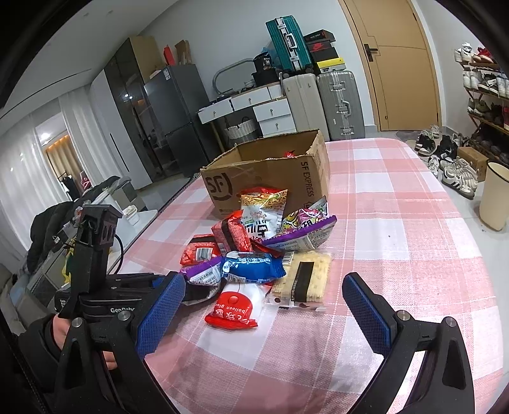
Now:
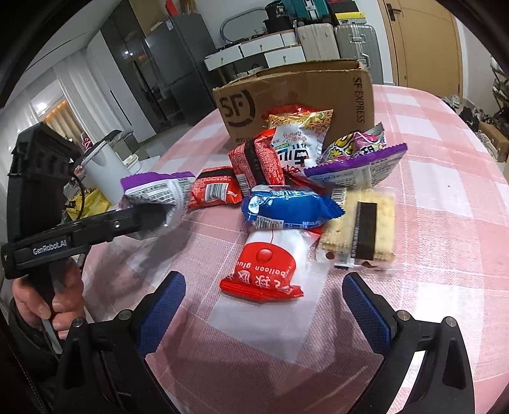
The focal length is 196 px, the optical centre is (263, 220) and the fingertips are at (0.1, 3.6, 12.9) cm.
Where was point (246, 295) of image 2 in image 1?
[221, 325]
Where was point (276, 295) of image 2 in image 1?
[240, 325]
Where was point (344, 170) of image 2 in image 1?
[290, 240]
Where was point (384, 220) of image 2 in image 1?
[319, 274]
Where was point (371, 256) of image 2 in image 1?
[305, 300]
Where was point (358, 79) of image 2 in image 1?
[305, 163]
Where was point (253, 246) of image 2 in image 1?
[226, 294]
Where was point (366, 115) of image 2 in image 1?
[314, 190]
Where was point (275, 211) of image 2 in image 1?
[240, 272]
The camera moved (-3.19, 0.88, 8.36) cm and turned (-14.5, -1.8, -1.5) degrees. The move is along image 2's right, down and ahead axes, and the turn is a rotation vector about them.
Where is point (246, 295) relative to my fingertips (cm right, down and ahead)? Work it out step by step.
Same point in image 1: (221, 325)
Lens distortion: too large to triangulate
Depth by eye ~ 14.7 cm
Right of the camera ~ -1.4 cm
Down from the camera ~ 5.9 cm
From the fingertips = (right, down, depth) - fingertips = (-1.4, 5.9, 14.7) - (0.1, 3.6, 12.9) = (-1.5, 2.3, 1.8) cm
Would the fingertips close on that exact spot? no
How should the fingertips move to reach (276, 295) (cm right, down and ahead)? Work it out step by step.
Same point in image 1: (240, 325)
Lens distortion: too large to triangulate
Depth by eye ~ 13.8 cm
Right of the camera ~ 1.0 cm
Down from the camera ~ 5.5 cm
From the fingertips = (right, down, depth) - fingertips = (1.0, 5.5, 13.8) - (0.1, 3.6, 12.9) = (0.9, 1.9, 0.9) cm
Would the fingertips close on that exact spot? no
